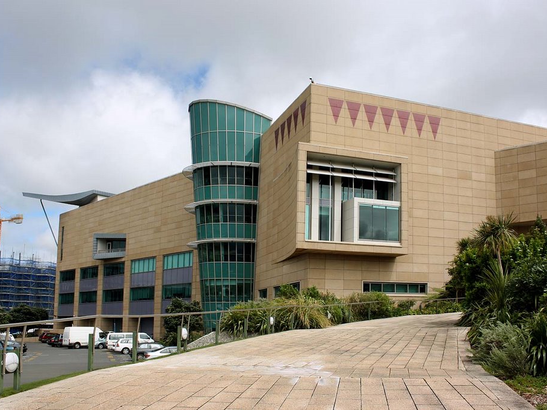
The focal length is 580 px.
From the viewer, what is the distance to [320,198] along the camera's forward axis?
1400 inches

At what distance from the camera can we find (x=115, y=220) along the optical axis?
67.4 meters

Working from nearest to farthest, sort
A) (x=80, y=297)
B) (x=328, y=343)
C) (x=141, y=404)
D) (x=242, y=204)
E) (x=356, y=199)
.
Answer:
(x=141, y=404) → (x=328, y=343) → (x=356, y=199) → (x=242, y=204) → (x=80, y=297)

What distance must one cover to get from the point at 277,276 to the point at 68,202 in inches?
1783

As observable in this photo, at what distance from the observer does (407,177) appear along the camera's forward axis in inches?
1437

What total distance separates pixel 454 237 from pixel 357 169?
8.26 meters

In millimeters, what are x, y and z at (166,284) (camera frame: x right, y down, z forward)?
(-10691, 7957, 58088)

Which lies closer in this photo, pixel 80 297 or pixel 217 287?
pixel 217 287

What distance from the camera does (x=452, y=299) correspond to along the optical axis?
107 ft

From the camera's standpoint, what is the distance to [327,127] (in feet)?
118

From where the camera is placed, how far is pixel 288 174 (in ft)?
123

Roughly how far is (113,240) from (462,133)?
4438 centimetres

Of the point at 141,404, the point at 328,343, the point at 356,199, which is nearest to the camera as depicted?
the point at 141,404

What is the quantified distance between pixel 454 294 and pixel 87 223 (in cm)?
5200

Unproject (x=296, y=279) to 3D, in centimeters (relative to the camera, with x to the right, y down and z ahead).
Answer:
(144, 471, 3659)

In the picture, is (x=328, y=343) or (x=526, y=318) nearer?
(x=526, y=318)

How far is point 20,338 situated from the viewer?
9.72 meters

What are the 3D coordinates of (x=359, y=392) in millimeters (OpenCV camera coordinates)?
(1344, 2938, 9094)

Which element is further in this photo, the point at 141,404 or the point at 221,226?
the point at 221,226

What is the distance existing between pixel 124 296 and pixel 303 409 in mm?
58396

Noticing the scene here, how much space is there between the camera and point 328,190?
1411 inches

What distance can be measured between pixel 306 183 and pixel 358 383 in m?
26.0

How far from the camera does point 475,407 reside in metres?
7.96
